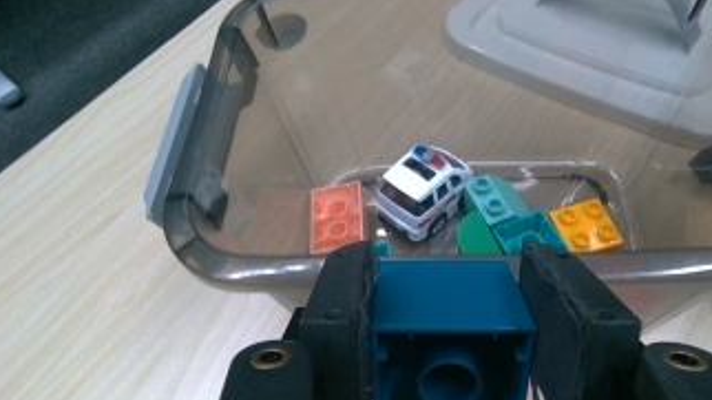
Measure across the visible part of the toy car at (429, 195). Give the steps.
True span ~ 4.8 cm
Edge pixels: (391, 166), (453, 213)
Span in pixels = sqrt((453 - 391)**2 + (213 - 166)**2) = 78 px
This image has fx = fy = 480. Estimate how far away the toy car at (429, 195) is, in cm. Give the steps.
Depth = focal length * true span / span in pixels = 480 * 4.8 / 78 = 29.5 cm
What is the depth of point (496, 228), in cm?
26.7
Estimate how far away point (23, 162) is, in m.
0.374
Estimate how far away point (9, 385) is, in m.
0.286
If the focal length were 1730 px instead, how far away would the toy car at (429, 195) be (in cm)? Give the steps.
Depth = focal length * true span / span in pixels = 1730 * 4.8 / 78 = 106.5 cm
